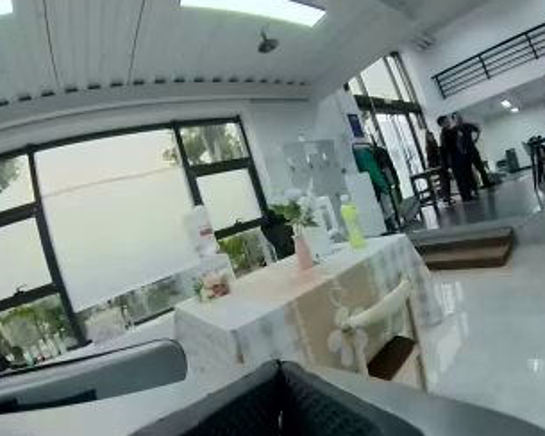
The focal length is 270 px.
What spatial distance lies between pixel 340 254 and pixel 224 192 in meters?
2.56

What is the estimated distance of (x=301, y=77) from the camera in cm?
370.6

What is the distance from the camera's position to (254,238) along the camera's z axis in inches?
137.07

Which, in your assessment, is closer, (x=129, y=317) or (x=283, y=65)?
(x=129, y=317)

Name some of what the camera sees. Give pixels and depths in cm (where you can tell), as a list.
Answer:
- table (268, 297)
- chair (377, 315): 65.5 cm

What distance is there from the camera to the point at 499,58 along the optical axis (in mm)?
3065

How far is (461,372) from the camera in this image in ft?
3.35

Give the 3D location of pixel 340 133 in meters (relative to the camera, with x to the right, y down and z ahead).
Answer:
(1.062, -1.351, 4.099)

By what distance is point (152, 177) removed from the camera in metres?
2.95

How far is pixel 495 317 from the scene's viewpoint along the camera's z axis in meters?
1.30

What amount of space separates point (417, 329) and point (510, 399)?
563mm

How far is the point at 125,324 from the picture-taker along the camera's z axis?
2507mm

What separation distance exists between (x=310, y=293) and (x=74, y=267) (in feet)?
8.95

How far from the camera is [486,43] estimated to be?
3.12 metres

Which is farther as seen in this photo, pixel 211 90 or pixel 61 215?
pixel 211 90

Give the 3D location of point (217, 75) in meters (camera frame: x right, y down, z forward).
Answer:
(-0.677, -1.725, 3.065)

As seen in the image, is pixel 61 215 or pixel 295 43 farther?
pixel 295 43

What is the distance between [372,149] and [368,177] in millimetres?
539
